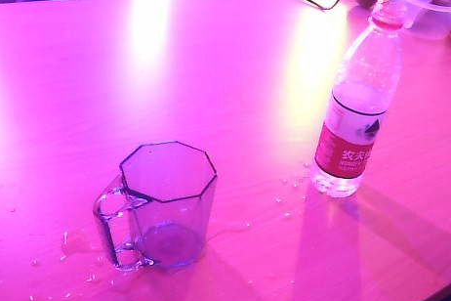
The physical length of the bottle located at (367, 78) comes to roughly twenty-three centimetres.
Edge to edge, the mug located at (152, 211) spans ten centimetres.
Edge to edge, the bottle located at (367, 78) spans six centimetres.
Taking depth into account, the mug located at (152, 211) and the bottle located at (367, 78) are twenty-five centimetres apart.
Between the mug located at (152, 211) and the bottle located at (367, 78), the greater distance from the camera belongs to the bottle.
